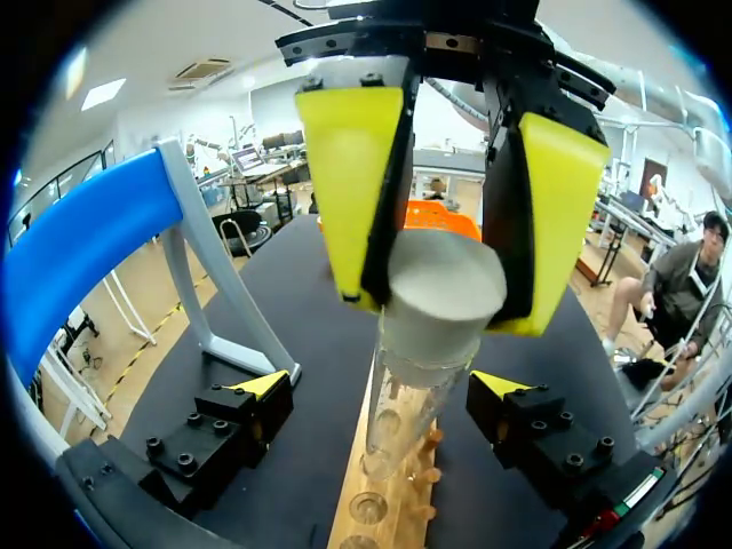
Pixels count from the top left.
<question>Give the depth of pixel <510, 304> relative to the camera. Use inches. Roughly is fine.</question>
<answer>Approx. 3 inches</answer>
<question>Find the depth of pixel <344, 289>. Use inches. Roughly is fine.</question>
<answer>Approx. 3 inches</answer>
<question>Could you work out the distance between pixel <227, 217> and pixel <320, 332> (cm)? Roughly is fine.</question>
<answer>Approx. 101 centimeters</answer>
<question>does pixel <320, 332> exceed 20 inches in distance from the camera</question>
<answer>No</answer>
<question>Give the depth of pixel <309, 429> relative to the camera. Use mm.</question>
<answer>Approx. 210 millimeters</answer>
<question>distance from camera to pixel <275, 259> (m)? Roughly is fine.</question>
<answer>Approx. 0.48 meters</answer>
